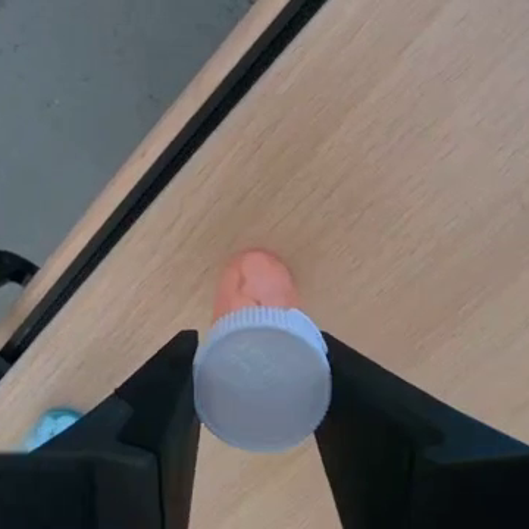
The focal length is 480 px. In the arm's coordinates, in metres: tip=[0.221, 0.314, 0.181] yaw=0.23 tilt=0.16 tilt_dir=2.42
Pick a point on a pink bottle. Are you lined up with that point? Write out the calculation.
Pink bottle: pixel (259, 369)
Where the gripper would land: (263, 352)
Offset right in the image ~ -0.001 m
Offset up in the image ~ 0.008 m (measured in the arm's xy plane; from this camera angle, the point appears below the landing spot)
Image right, in the arm's axes = (cos(yaw), sin(yaw)) = (cos(0.23), sin(0.23)) = (0.974, 0.228)
Image up, in the arm's axes = (-sin(yaw), cos(yaw)) = (-0.228, 0.974)
Move = offset right * image right + offset up * image up = -0.001 * (0.974, 0.228) + 0.008 * (-0.228, 0.974) = (-0.003, 0.008) m
New position = tip + move = (0.221, 0.314) + (-0.003, 0.008) = (0.218, 0.322) m
Distance to move = sqrt((-0.003)**2 + 0.008**2) = 0.009 m
Lined up (within 0.02 m)? 0.009 < 0.02, so yes
